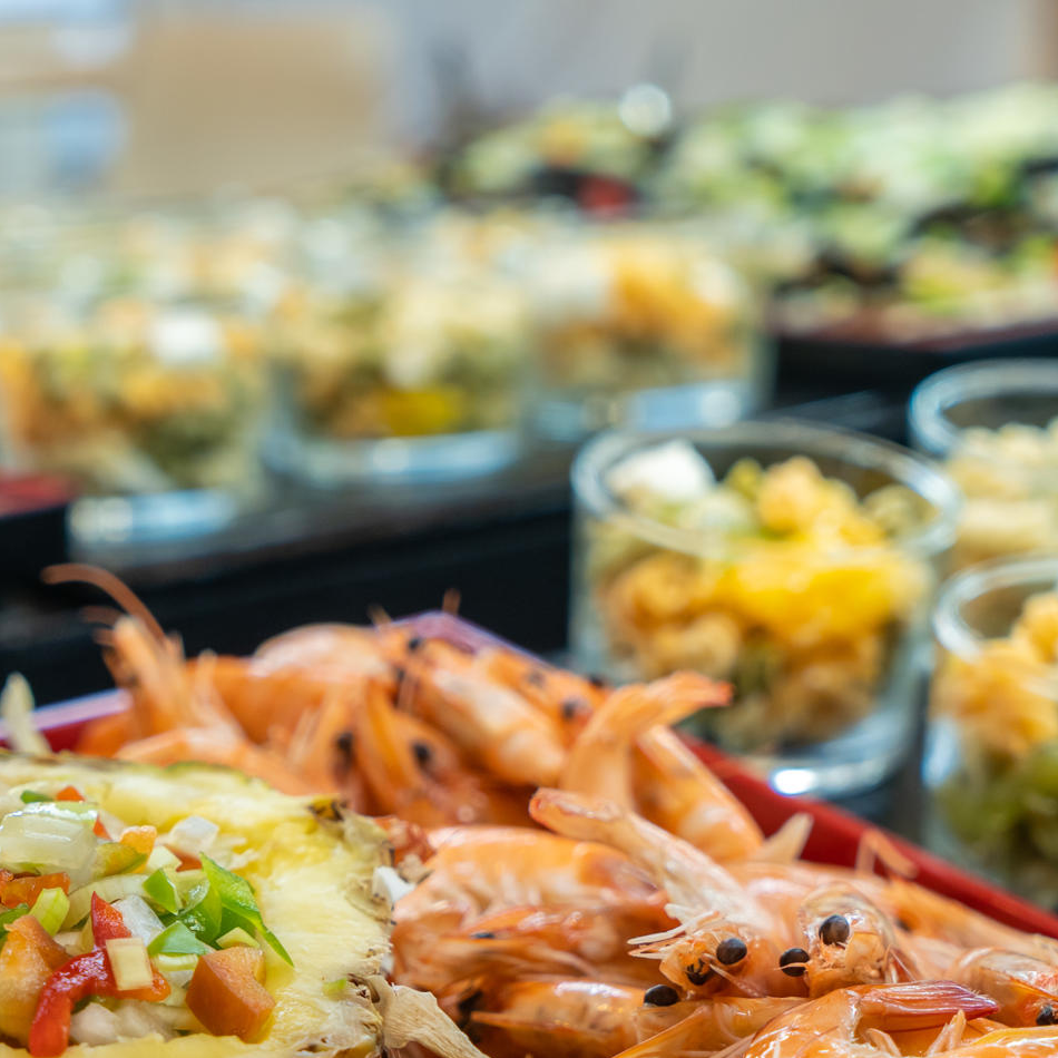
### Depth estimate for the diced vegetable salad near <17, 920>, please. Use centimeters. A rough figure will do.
38 cm

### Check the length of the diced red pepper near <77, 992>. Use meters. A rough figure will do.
0.02 m

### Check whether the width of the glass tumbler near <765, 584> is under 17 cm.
yes

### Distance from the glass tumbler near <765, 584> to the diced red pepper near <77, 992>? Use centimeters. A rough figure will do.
27 cm

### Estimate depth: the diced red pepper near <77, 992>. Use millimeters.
371 mm

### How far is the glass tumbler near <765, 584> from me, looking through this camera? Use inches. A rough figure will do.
23 in

